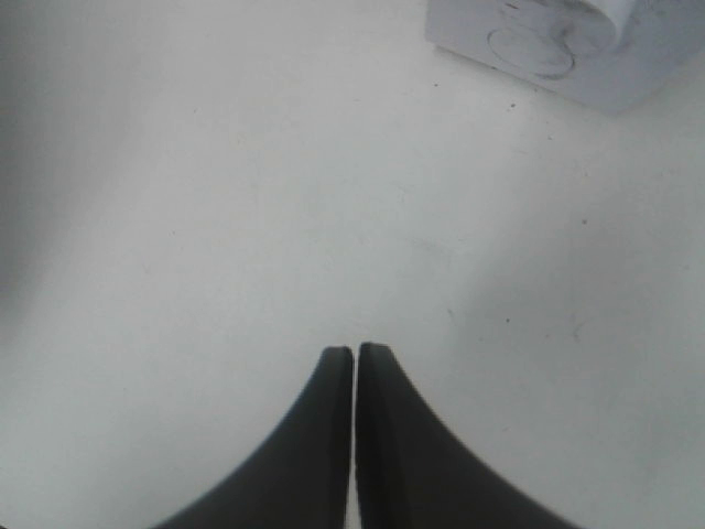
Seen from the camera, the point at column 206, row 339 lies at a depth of 283 millimeters.
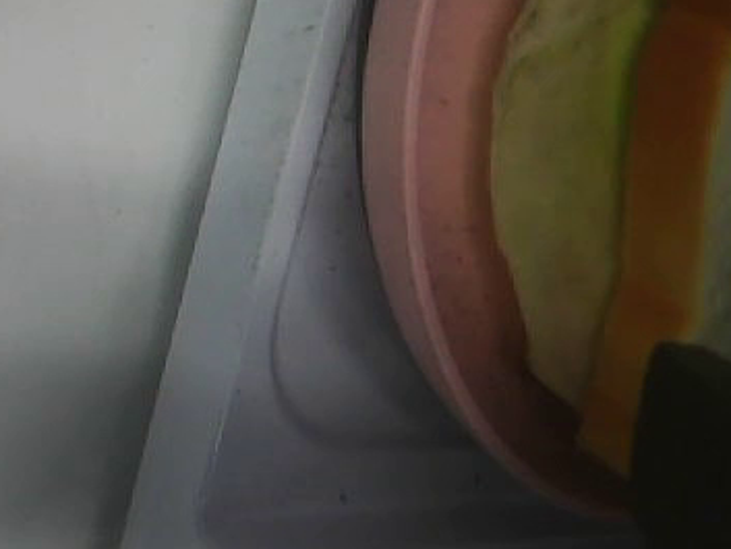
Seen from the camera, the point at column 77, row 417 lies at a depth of 261 millimeters.
